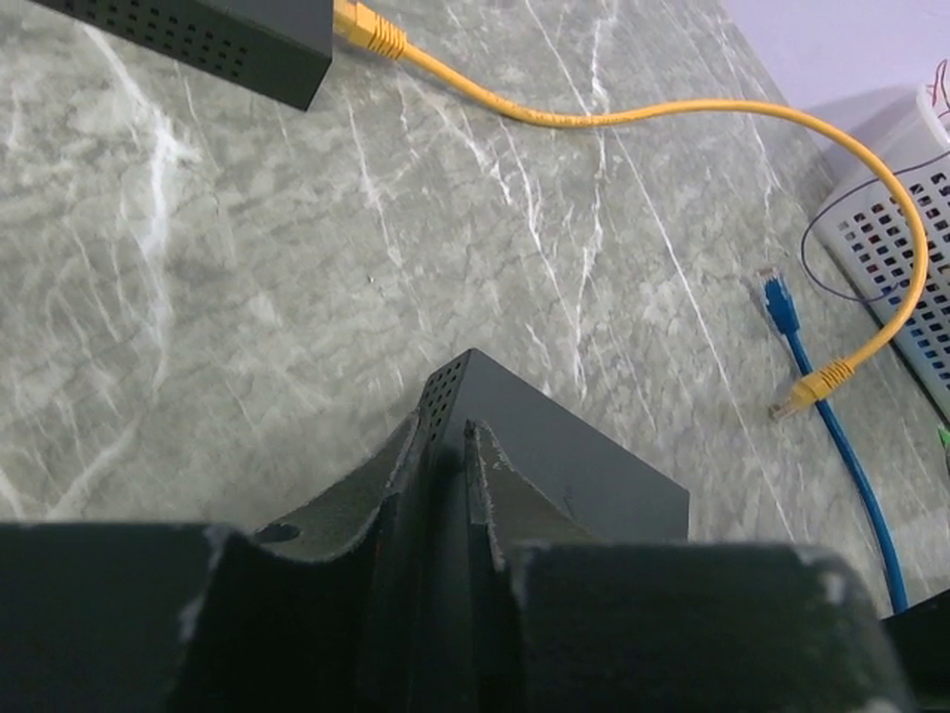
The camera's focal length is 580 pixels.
Question: From the camera's view, which way should the gripper move to reach the yellow plug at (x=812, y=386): right or left?
Answer: right

Question: Which direction, right or left, would you tug the yellow plug to get it nearer the middle of the image?
Answer: left

Question: If I add a logo on one half, which half keeps it off the part of the white basket at (x=866, y=233), right or left?
Answer: left

